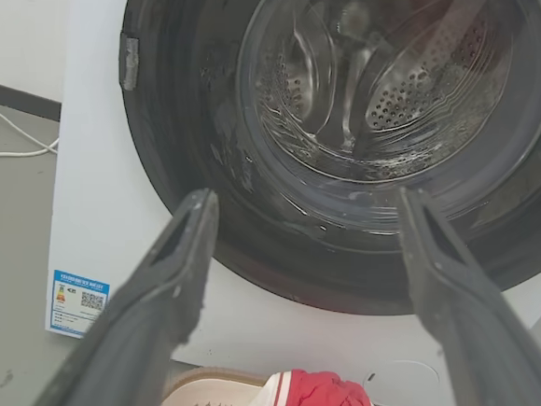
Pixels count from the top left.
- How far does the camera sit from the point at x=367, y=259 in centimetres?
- ~50.2 centimetres
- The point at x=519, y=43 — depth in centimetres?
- ~40.4 centimetres
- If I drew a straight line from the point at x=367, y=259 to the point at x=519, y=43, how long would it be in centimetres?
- ~26.8 centimetres
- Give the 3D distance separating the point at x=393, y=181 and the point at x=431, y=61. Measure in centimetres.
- ~14.8 centimetres
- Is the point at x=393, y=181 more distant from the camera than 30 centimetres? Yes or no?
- Yes
